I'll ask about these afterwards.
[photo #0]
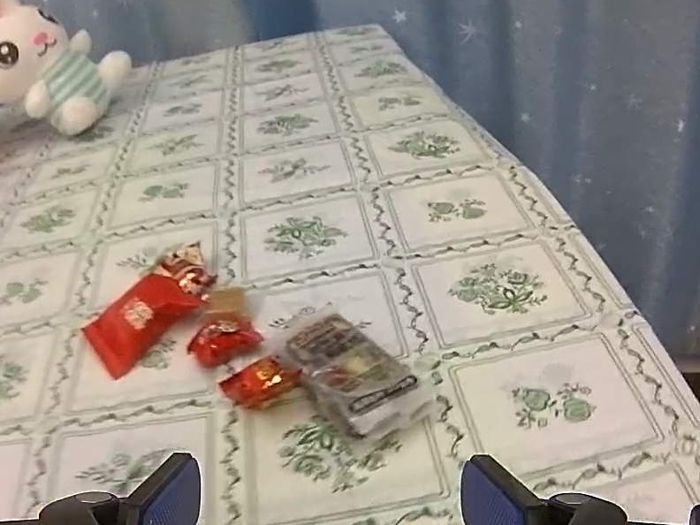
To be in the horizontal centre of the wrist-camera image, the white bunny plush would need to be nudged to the right.
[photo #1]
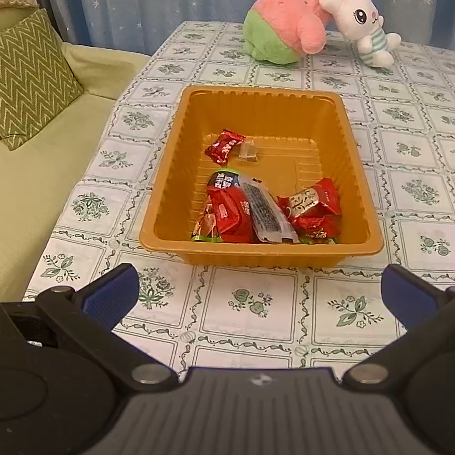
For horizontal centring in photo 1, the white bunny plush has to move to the left.
